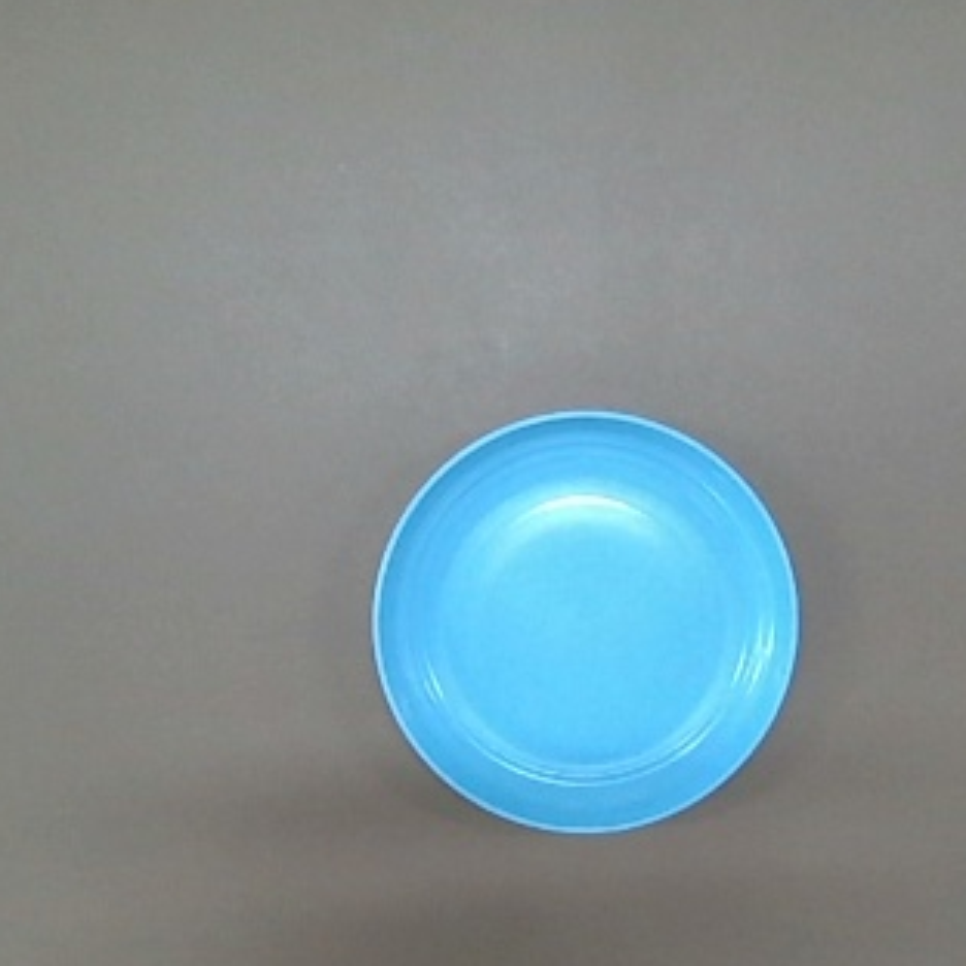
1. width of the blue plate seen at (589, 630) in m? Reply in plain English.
The blue plate seen at (589, 630): about 0.198 m.
